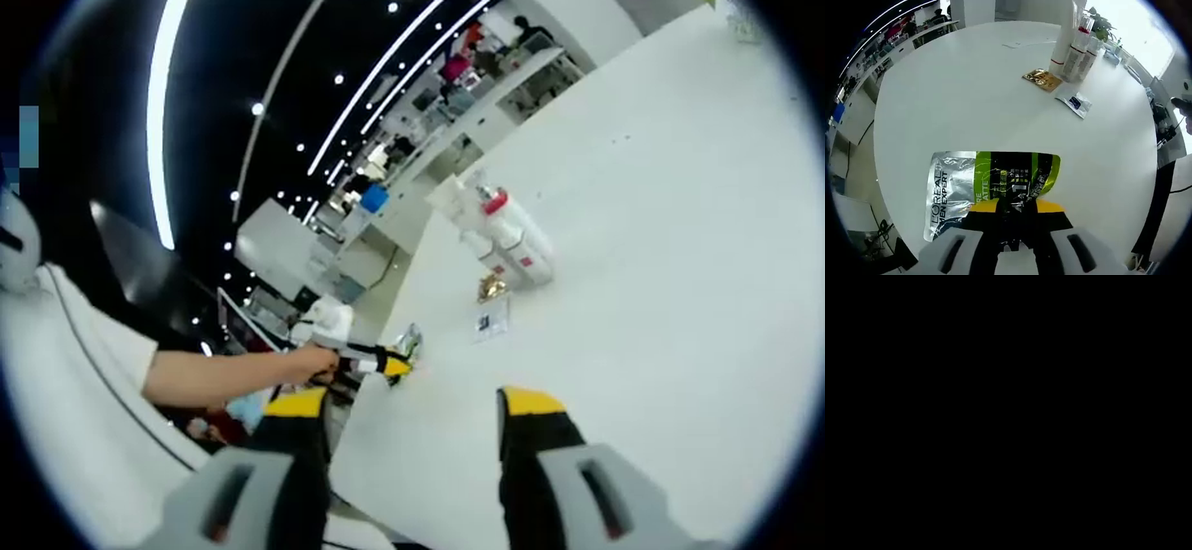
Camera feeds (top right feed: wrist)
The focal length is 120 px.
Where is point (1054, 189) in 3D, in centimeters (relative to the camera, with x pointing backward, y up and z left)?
(-13.5, -5.4, -4.9)

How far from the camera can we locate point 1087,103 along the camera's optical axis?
203mm

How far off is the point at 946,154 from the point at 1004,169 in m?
0.080

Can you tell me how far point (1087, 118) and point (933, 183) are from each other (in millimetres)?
260

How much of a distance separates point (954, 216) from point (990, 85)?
0.210 meters

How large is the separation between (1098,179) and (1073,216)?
67mm

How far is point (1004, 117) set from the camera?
0.554 feet

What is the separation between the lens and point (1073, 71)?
0.610ft

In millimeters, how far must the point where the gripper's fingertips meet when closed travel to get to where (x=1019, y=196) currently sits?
10

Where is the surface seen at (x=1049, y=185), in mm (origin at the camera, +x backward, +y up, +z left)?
(-121, -43, -38)

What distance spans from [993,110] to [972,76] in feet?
0.345

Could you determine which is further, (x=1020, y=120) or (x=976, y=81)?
(x=976, y=81)

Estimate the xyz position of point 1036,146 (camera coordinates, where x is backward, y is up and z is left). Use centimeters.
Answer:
(-15.5, -0.2, -2.9)

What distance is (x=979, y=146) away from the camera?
149 millimetres

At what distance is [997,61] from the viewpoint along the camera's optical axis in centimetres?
23.4

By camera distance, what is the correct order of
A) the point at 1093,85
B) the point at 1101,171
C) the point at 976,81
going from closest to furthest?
the point at 1101,171 < the point at 976,81 < the point at 1093,85

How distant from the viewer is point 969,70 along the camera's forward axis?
0.706 ft

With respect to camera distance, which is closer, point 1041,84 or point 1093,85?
point 1041,84

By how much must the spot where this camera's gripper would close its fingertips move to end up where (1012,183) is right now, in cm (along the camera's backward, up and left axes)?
(-0.2, 0.9, -0.1)

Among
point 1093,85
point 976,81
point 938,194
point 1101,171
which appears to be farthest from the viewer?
point 1093,85

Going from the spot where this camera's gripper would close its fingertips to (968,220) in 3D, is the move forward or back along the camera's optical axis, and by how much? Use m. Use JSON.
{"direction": "back", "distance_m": 0.056}

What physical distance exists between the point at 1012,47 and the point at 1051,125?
0.297m

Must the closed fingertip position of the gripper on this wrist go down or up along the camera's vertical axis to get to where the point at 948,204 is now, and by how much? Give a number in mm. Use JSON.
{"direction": "down", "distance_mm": 20}

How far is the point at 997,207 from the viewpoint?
9.0 cm

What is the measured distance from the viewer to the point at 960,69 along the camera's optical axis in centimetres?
21.7

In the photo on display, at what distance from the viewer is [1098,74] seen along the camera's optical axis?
10.96 inches
